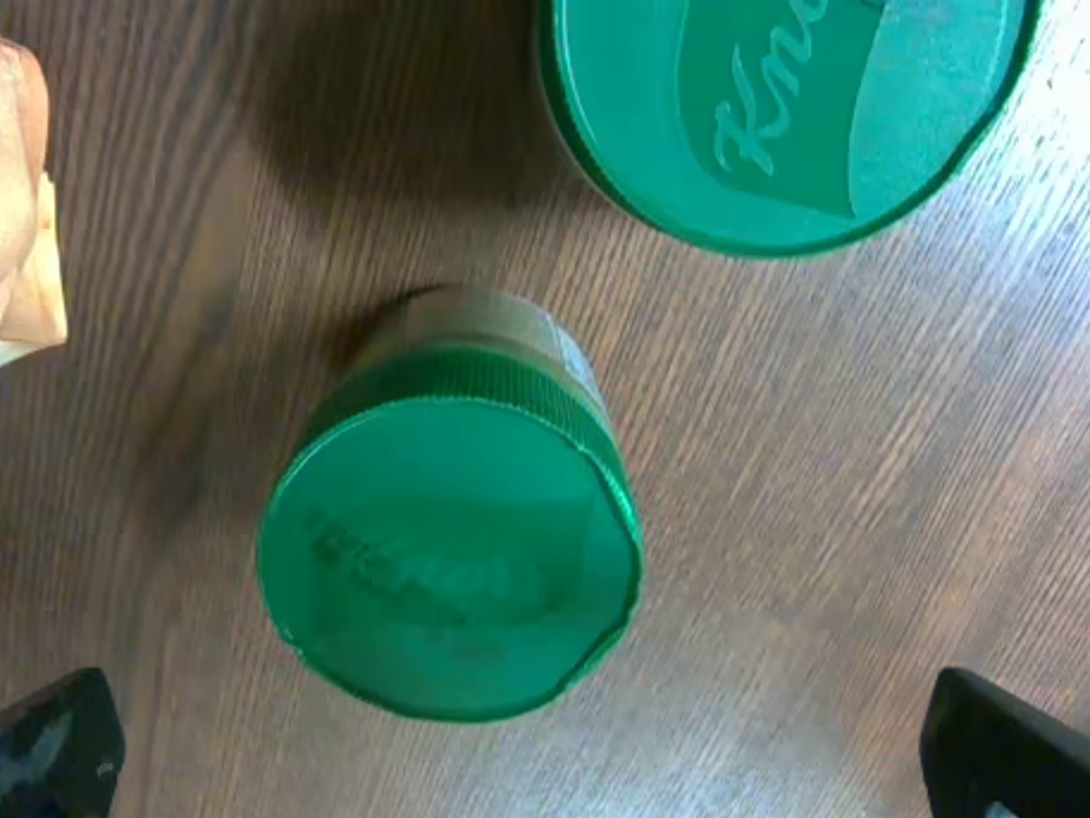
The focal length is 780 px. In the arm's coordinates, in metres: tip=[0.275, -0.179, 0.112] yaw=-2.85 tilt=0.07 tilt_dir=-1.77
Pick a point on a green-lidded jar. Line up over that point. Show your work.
Green-lidded jar: at (449, 552)
Spot straight below the gripper: (523, 549)
Offset right in the picture ≈ -0.013 m
Offset up in the picture ≈ 0.000 m
Picture right, in the arm's axes = (cos(yaw), sin(yaw)) = (cos(-2.85), sin(-2.85)) = (-0.958, -0.287)
Picture up, in the arm's axes = (-sin(yaw), cos(yaw)) = (0.287, -0.958)
Move = offset right · picture right + offset up · picture up = -0.013 · (-0.958, -0.287) + 0.000 · (0.287, -0.958) = (0.012, 0.004) m
Target = tip + move = (0.275, -0.179) + (0.012, 0.004) = (0.287, -0.175) m
Length of the move = √(0.012² + 0.004²) = 0.013 m
Already lined up (within 0.02 m)? 0.013 < 0.02, so yes
